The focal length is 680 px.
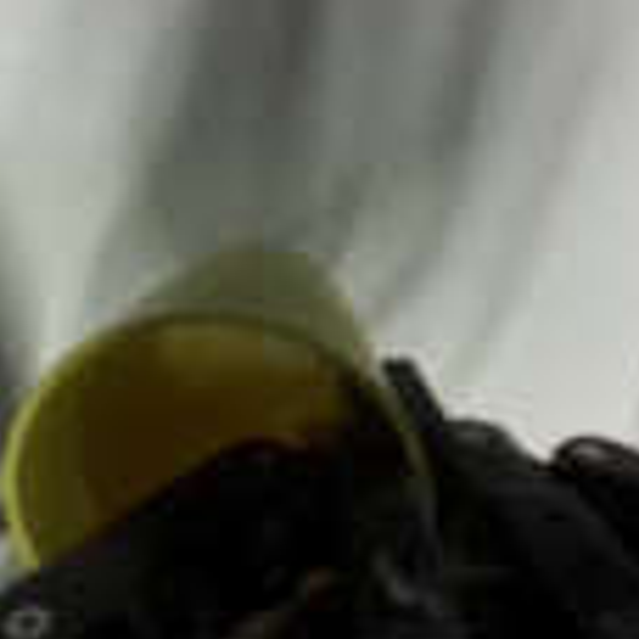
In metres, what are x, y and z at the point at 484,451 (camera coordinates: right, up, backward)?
(0.027, -0.022, -0.116)

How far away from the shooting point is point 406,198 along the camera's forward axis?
0.24m

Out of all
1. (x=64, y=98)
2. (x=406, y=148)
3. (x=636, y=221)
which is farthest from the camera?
(x=636, y=221)

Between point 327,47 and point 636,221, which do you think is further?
point 636,221

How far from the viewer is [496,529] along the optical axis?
9.9 cm

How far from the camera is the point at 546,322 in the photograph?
0.875ft

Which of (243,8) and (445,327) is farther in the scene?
(445,327)

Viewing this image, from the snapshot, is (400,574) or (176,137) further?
(176,137)

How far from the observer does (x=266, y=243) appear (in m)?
0.23

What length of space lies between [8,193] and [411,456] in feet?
0.53

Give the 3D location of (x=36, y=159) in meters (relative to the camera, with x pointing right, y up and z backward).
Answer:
(-0.090, 0.051, -0.209)

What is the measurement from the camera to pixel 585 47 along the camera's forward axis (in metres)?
0.24

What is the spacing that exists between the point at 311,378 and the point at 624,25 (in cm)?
16.2

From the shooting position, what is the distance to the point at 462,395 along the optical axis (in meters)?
0.27

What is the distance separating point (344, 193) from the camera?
0.23 m

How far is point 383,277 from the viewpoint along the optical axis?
0.25m

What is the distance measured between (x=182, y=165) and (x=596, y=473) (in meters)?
0.16

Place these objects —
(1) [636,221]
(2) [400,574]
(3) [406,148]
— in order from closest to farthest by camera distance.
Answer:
(2) [400,574], (3) [406,148], (1) [636,221]

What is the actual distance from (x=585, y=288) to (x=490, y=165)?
63mm

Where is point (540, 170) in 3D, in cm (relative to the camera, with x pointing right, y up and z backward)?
(7.8, 5.3, -24.7)

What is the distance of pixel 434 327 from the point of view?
257 mm

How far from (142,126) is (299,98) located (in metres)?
0.05

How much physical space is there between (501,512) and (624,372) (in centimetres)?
20.9
